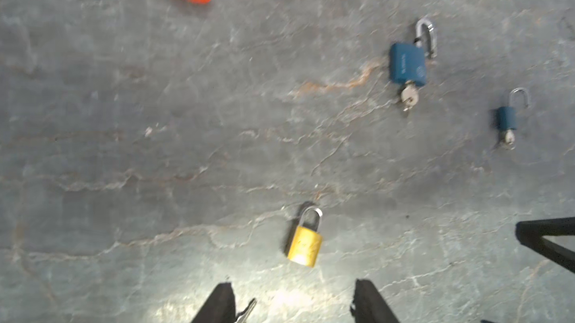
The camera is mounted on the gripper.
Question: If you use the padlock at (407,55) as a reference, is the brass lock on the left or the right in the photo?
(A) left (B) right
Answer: (A) left

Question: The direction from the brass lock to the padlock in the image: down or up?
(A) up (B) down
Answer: (A) up

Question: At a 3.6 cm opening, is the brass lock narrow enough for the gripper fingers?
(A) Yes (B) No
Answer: (A) Yes

